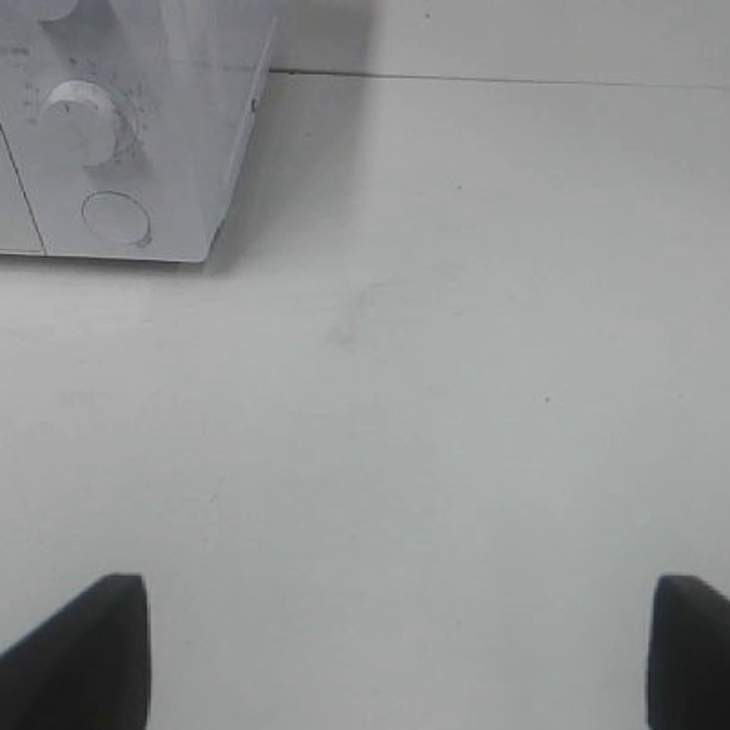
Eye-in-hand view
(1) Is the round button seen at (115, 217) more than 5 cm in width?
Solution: No.
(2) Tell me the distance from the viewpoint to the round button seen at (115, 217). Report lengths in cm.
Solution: Approx. 49.7 cm.
